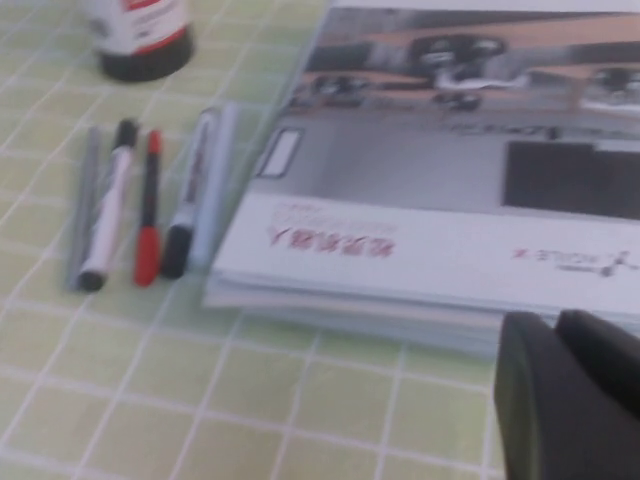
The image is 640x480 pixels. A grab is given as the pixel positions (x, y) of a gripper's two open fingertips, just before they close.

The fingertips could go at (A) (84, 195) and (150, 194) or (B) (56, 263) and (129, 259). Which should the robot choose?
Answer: A

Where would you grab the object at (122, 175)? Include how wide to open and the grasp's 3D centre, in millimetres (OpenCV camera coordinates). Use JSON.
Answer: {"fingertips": [[95, 198], [137, 198]], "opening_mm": 30, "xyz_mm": [-134, -33, 417]}

